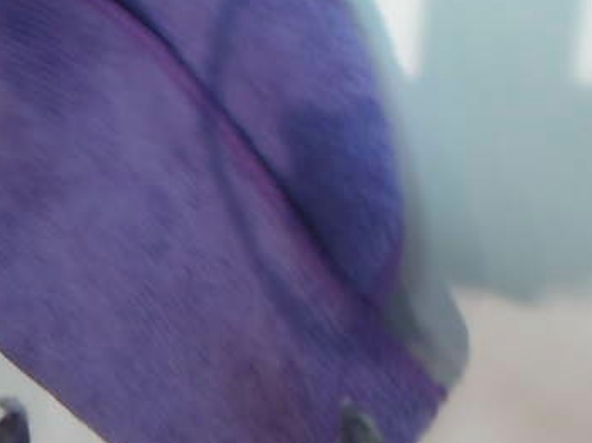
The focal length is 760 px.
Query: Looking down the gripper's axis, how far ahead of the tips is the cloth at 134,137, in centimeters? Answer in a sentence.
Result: Looking down the gripper's axis, the fingertips are behind the cloth at 134,137 by 8.0 cm.
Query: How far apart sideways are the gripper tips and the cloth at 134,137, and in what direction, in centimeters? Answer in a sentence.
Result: The horizontal offset in the image from the tool tip to the cloth at 134,137 is 2.1 cm left.
